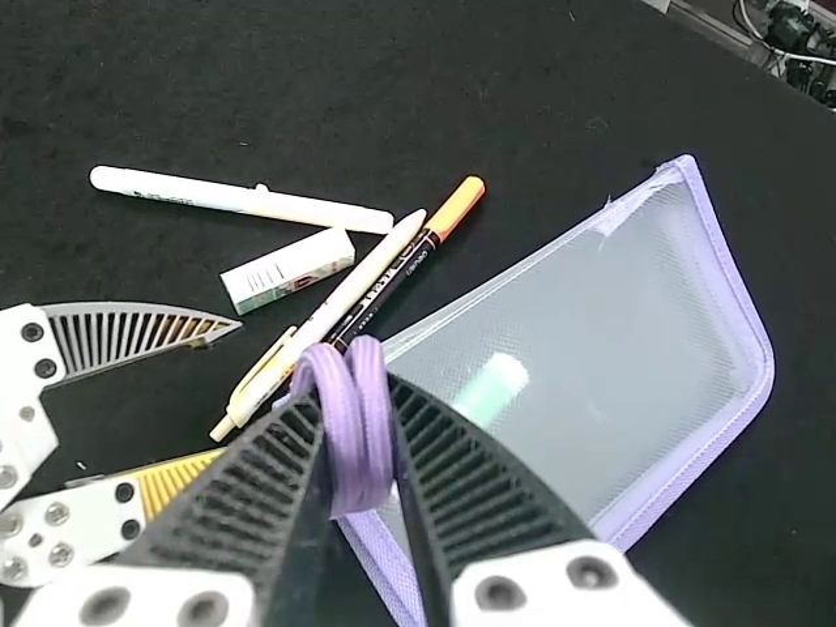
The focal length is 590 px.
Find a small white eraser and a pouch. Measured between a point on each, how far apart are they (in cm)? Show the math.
Small white eraser: at (286, 271), depth ≈ 26.9 cm
Pouch: at (614, 338), depth ≈ 28.6 cm
Difference in the image plane ≈ 15.8 cm
Depth difference = 28.6 − 26.9 = 1.7 cm
Distance = √(difference in the image plane² + depth difference²) = √(15.8² + 1.7²) = 15.9 cm
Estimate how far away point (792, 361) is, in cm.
29.0
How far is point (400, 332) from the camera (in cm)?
27.8
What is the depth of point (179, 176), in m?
0.30
